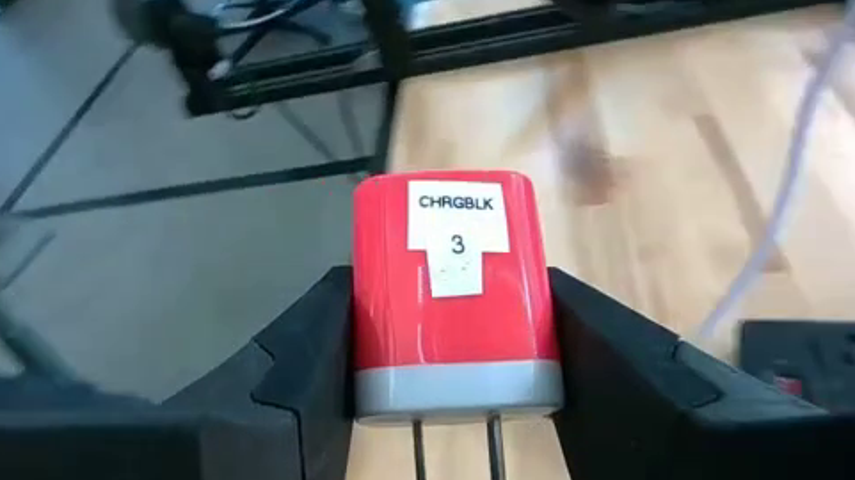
How wide must the gripper open to fit around the red charger block (centimeters)?
Answer:
Approximately 3.1 cm.
From this vantage point, how far off is the red charger block (centimeters)?
Answer:
Approximately 8.7 cm.
